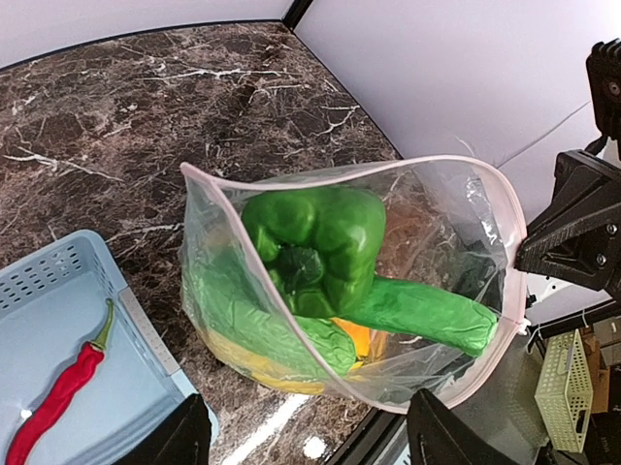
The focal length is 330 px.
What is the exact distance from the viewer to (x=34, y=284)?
0.784ft

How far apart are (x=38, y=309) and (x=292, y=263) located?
286 millimetres

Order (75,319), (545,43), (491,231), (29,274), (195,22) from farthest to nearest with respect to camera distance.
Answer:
(195,22)
(545,43)
(75,319)
(29,274)
(491,231)

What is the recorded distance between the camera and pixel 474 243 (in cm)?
16.4

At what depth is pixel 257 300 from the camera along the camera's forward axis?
167 mm

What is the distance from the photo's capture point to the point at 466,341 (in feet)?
0.53

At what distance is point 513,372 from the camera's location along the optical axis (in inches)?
22.87

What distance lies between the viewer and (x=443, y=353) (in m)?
0.18

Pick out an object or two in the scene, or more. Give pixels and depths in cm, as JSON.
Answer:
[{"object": "green cucumber", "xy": [427, 315], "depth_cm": 17.4}, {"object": "green bell pepper", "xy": [310, 242], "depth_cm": 14.8}]

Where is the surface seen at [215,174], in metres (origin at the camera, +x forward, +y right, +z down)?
(0.432, -0.116, -0.079)

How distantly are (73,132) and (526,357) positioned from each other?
97.4 centimetres

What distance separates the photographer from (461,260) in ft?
0.58

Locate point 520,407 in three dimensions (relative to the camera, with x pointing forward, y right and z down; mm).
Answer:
(552, 479, 382)

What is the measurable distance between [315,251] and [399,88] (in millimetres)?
653

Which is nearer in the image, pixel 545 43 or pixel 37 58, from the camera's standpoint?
pixel 37 58

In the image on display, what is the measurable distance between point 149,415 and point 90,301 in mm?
129

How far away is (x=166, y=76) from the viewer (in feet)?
1.50

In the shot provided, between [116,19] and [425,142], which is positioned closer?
[116,19]
